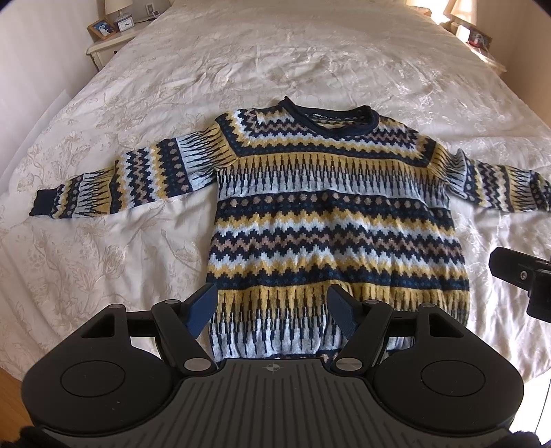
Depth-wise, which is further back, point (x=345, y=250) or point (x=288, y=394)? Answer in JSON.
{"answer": "point (x=345, y=250)"}
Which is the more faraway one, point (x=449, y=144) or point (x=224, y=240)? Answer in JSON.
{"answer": "point (x=449, y=144)"}
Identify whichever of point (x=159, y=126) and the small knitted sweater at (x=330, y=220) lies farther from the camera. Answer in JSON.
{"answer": "point (x=159, y=126)"}
